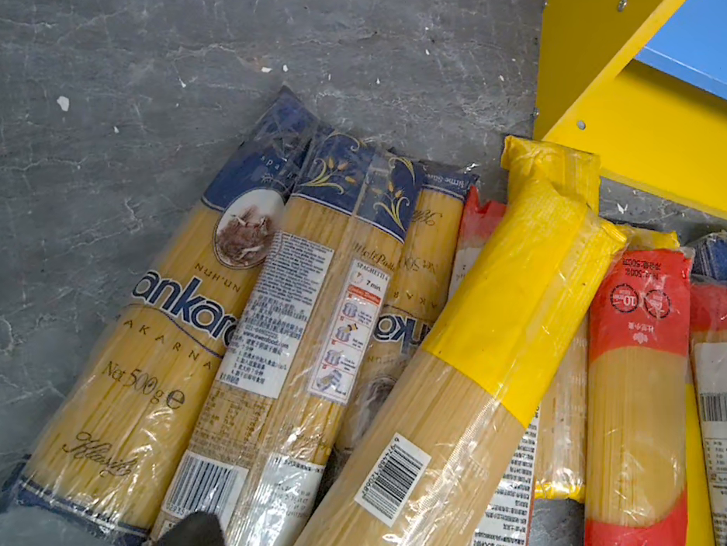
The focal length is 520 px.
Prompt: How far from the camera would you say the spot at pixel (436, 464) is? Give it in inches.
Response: 11.4 inches

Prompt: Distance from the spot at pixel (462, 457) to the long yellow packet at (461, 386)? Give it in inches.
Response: 1.4 inches

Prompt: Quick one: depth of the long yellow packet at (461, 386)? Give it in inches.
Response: 11.9 inches

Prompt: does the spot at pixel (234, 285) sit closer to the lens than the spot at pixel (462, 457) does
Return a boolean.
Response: false

